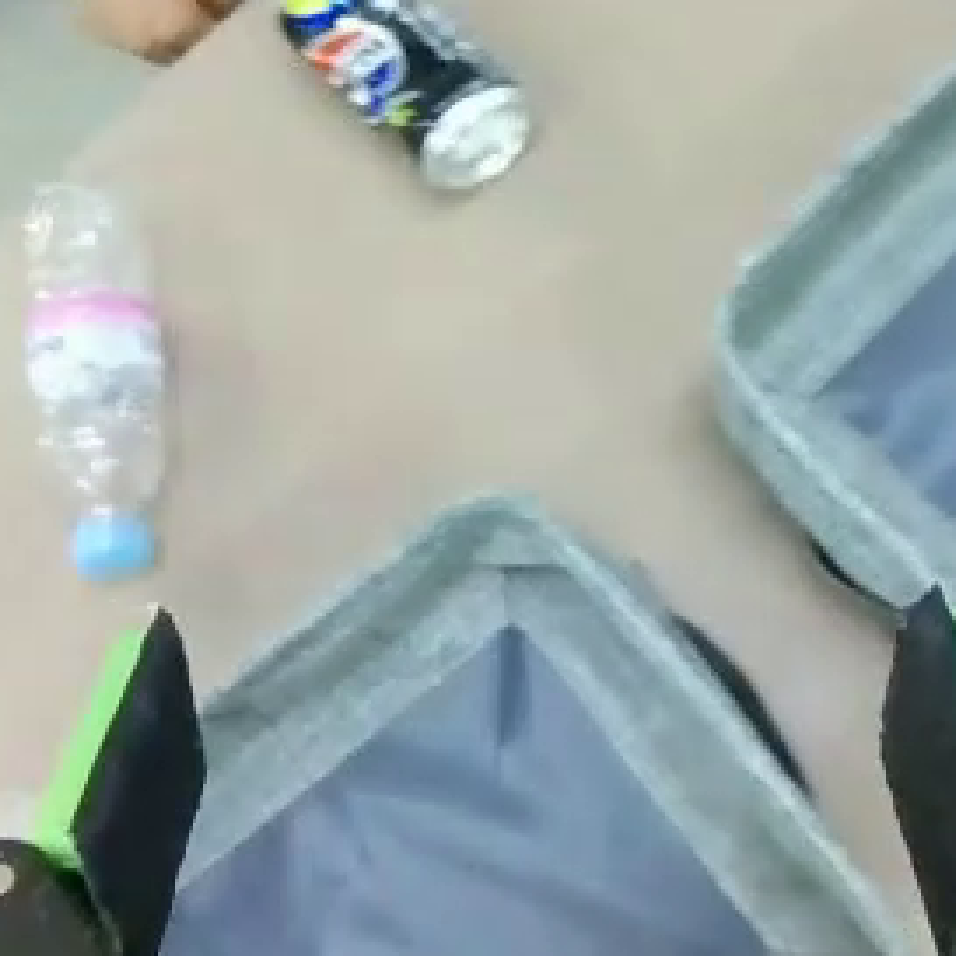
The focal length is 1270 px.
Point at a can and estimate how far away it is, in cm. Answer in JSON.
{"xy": [379, 47], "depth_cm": 50.6}
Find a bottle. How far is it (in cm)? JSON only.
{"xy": [92, 320], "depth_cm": 49.3}
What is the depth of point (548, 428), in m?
0.48
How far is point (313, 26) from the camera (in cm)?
51.8
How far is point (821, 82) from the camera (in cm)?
50.3
